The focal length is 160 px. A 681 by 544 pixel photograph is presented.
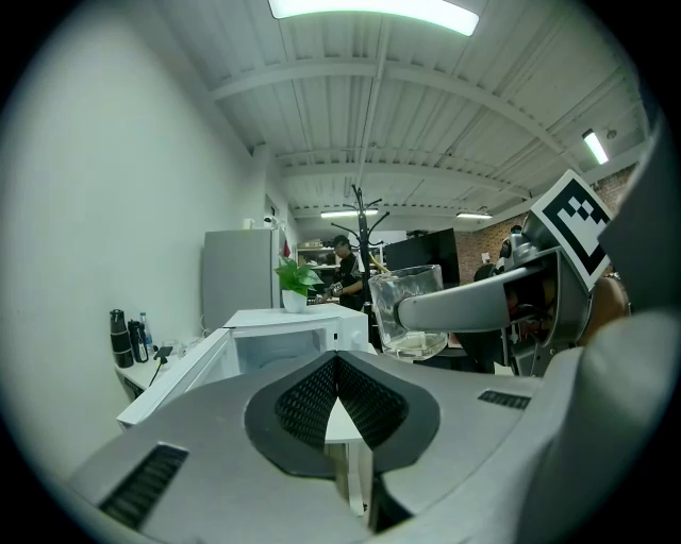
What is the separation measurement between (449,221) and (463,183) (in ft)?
5.835

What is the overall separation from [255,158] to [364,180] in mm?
1852

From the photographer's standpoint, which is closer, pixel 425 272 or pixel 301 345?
pixel 425 272

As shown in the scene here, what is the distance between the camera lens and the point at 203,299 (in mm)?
882

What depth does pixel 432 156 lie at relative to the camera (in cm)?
198.4

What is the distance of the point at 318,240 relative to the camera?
3.651 m

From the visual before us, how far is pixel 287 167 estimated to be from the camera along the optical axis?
2207 mm

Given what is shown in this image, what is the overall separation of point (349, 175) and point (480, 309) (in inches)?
106.98

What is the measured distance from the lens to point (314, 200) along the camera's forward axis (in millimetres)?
3442

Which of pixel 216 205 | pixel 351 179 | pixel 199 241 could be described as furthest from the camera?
pixel 351 179

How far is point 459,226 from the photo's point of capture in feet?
13.025

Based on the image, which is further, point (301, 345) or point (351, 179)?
point (351, 179)

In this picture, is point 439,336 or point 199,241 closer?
point 439,336

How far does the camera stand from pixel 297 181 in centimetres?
262.6

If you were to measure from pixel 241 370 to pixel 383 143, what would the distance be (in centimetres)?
269.6

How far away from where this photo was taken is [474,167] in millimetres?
2052

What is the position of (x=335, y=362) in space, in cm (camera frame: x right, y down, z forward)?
(-0.2, 6.0, 9.7)

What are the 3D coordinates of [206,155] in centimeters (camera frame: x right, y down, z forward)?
(-104.5, -91.8, 88.8)

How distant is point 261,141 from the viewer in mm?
1617

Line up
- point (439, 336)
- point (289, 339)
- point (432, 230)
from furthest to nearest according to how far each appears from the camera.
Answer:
point (432, 230)
point (289, 339)
point (439, 336)

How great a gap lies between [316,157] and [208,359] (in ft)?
8.628

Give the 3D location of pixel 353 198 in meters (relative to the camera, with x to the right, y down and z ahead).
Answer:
(0.328, -1.630, 3.385)

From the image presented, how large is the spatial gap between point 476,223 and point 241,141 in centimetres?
597.0
